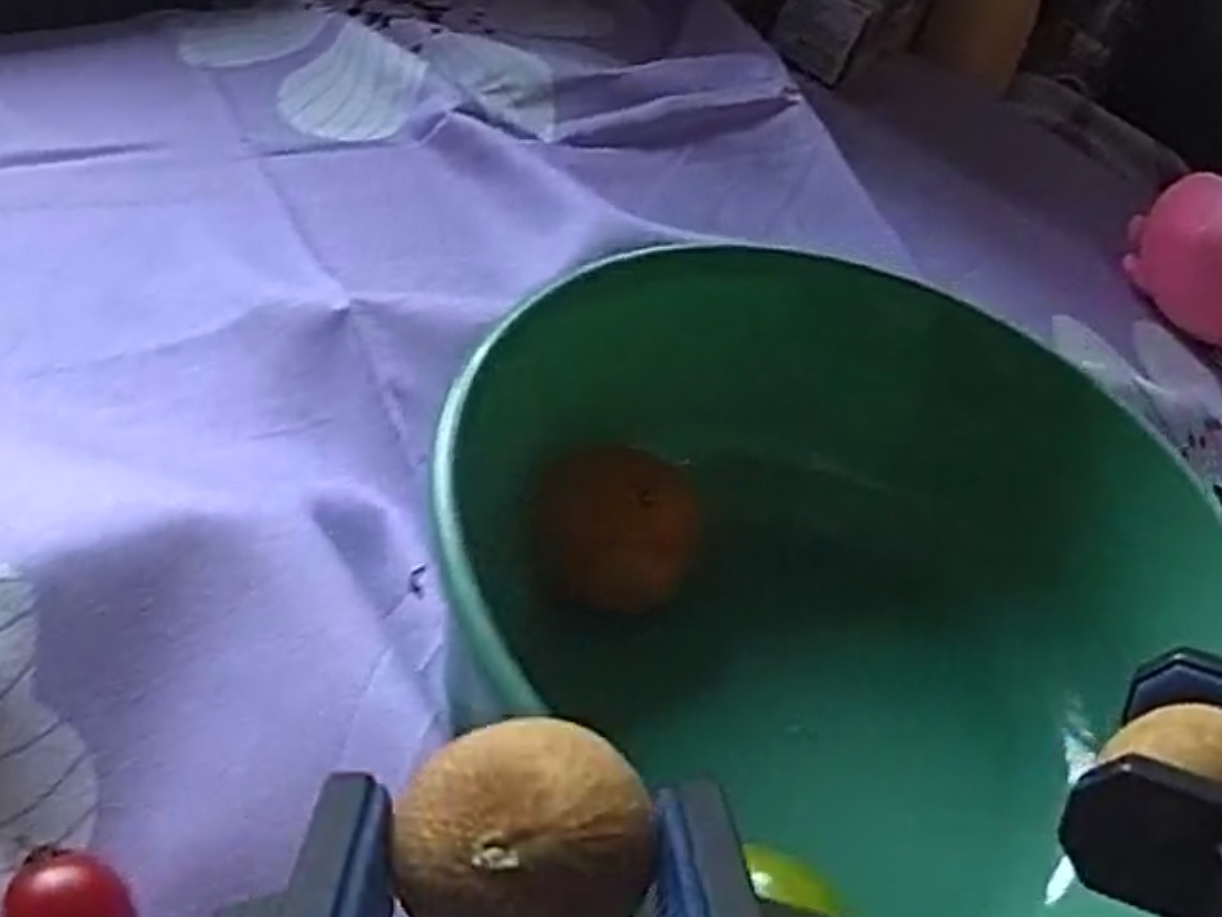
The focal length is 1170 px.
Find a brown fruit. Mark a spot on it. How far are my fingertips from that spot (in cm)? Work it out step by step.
Where the fingertips would meet: at (536, 826), depth ≈ 13.1 cm
Brown fruit: at (522, 841), depth ≈ 10.8 cm
Forward = object depth - fingertip depth = 10.8 - 13.1 = -2.3 cm
Right of the fingertips ≈ -0.1 cm
Down from the fingertips ≈ -0.4 cm
Distance = √(forward² + right² + down²) = √((-2.3)² + (-0.1)² + (-0.4)²) = 2.3 cm
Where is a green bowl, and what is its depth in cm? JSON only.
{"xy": [915, 341], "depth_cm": 31.3}
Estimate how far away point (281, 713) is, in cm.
23.7
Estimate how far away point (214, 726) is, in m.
0.237
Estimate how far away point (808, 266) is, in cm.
30.4
